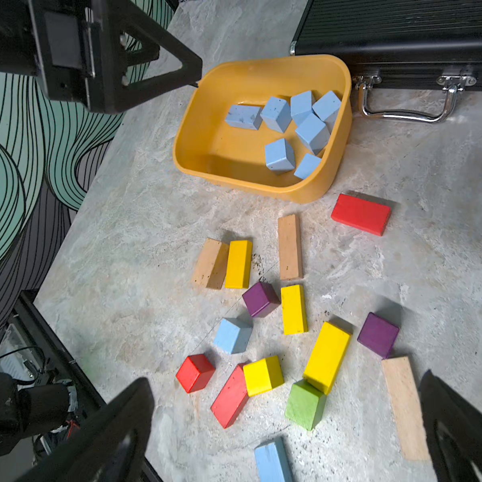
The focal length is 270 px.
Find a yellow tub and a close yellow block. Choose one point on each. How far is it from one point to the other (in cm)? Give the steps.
Yellow tub: pixel (218, 151), depth ~ 43.4 cm
Close yellow block: pixel (327, 354), depth ~ 28.2 cm
Offset across the image ~ 28.3 cm
Depth offset = 43.4 - 28.2 = 15.2 cm
Total distance = sqrt(offset across the image**2 + depth offset**2) = sqrt(28.3**2 + 15.2**2) = 32.1 cm
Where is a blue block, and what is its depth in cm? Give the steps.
Location: (234, 332)
Opposite edges: (218, 330), (248, 342)
Size in pixels = sqrt((248 - 218)**2 + (342 - 330)**2) = 32 px
Actual size ~ 3.9 cm
Depth = focal length * actual size / size in pixels = 270 * 3.9 / 32 = 32.9 cm
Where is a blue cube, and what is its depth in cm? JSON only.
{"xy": [279, 153], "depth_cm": 35.0}
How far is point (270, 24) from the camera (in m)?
0.465
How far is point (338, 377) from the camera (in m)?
0.285
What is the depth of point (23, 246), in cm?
58.1
